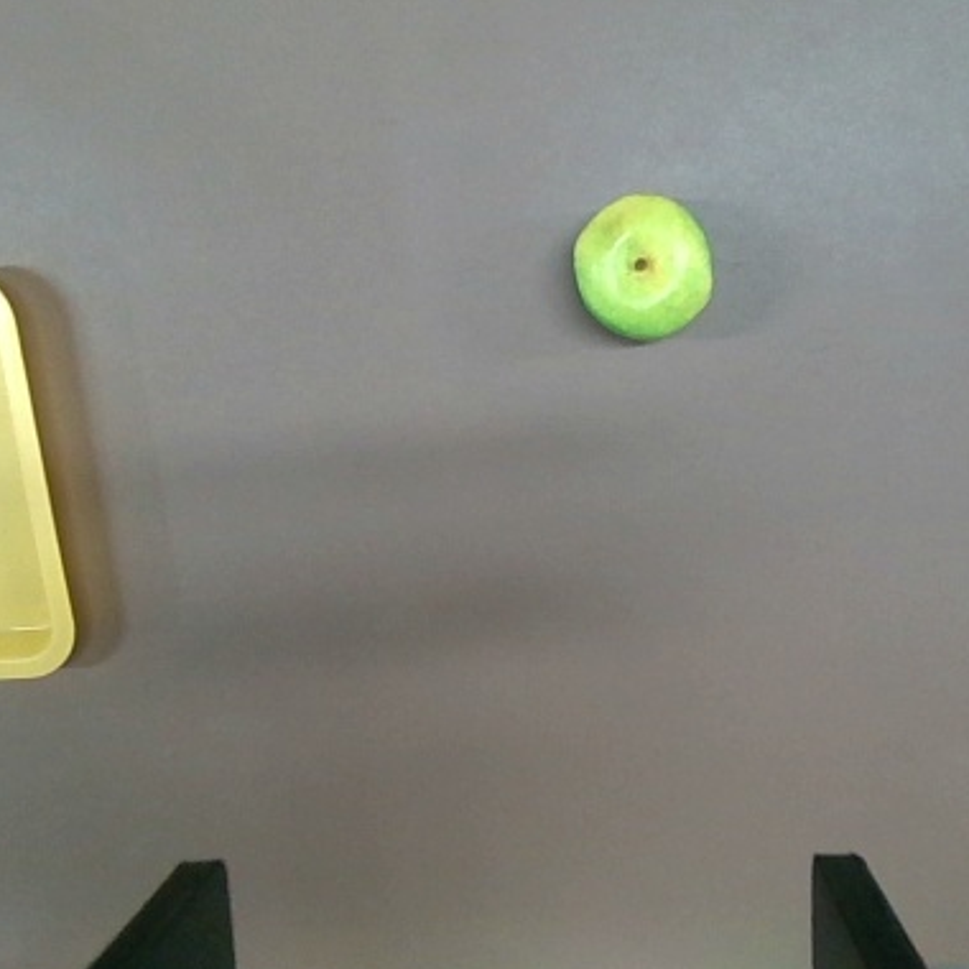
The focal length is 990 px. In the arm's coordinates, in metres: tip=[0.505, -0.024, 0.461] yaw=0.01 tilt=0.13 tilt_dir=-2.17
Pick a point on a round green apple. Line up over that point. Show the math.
Round green apple: pixel (641, 251)
Spot straight below the gripper: (619, 444)
Gap right in the picture ≈ 0.014 m
Gap up in the picture ≈ 0.114 m
Picture right, in the arm's axes = (cos(yaw), sin(yaw)) = (cos(0.01), sin(0.01)) = (1.000, 0.010)
Picture up, in the arm's axes = (-sin(yaw), cos(yaw)) = (-0.010, 1.000)
Move = gap right * picture right + gap up * picture up = 0.014 * (1.000, 0.010) + 0.114 * (-0.010, 1.000) = (0.013, 0.114) m
Goal = tip + move = (0.505, -0.024) + (0.013, 0.114) = (0.518, 0.090) m
Distance to move = sqrt(0.013^2 + 0.114^2) = 0.115 m
Already lined up (within 0.02 m)? 0.115 >= 0.02, so no
